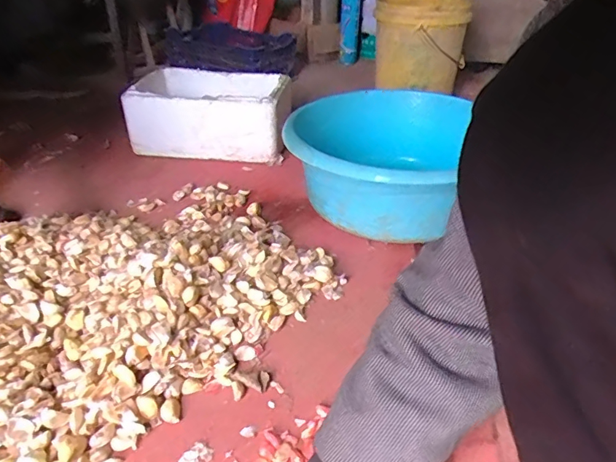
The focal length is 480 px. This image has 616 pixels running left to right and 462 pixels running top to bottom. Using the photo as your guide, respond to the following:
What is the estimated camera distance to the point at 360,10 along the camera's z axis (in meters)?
1.779

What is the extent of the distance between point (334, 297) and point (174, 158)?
56.9cm

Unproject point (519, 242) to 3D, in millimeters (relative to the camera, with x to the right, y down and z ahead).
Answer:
(60, 3, 137)

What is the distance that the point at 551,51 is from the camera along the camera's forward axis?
0.492 feet

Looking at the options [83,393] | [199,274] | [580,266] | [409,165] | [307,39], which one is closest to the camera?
[580,266]

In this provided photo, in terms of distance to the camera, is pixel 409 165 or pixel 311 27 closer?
pixel 409 165

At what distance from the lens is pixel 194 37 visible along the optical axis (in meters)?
1.766

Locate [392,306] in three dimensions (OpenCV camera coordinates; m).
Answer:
(0.061, 0.054, 0.349)

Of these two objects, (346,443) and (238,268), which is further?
(238,268)

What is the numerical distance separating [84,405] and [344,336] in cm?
31.0

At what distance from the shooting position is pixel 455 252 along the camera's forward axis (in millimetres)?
306

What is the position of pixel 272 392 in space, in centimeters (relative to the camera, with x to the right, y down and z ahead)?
(-4.1, 18.4, 54.9)

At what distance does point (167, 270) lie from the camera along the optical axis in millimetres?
633

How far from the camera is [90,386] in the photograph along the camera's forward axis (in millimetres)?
514

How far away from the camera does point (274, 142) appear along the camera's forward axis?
1.031m

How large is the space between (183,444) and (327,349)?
202mm

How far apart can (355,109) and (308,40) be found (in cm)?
93.4

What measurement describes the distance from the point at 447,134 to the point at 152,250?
2.090 feet

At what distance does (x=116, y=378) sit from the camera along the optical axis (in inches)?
20.71

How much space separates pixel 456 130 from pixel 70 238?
754 millimetres

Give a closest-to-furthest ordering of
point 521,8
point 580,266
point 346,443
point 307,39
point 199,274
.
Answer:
1. point 580,266
2. point 346,443
3. point 199,274
4. point 521,8
5. point 307,39

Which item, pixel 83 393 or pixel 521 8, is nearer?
pixel 83 393

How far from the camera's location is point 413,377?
328 millimetres
